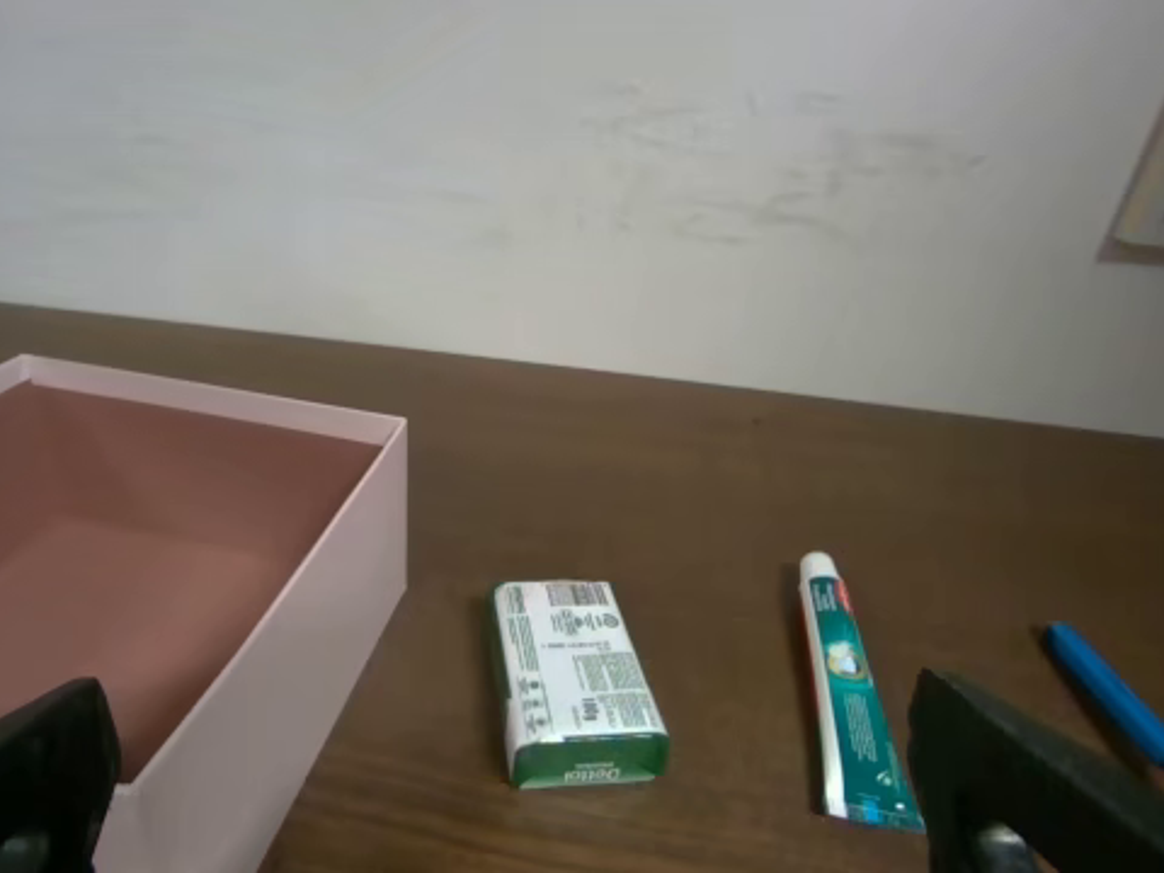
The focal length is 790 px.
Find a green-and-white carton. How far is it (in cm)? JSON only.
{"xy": [583, 719], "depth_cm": 28.1}
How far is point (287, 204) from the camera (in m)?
0.607
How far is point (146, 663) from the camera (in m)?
0.329
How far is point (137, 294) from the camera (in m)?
0.663
